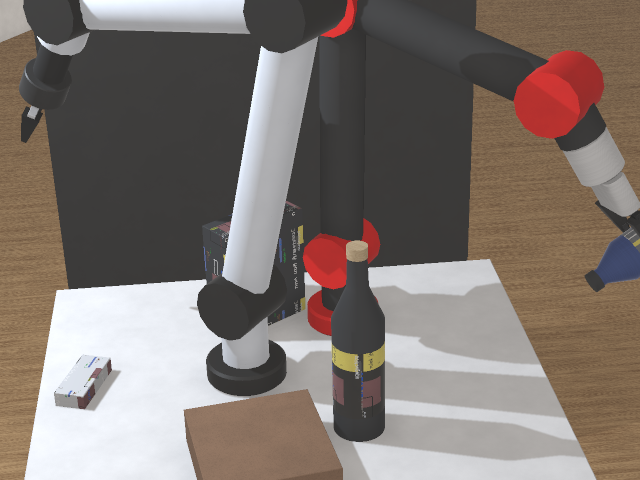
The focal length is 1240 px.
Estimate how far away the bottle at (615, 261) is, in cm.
172.9
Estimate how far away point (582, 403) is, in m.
2.988
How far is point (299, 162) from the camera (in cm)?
239.6
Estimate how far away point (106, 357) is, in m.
1.961
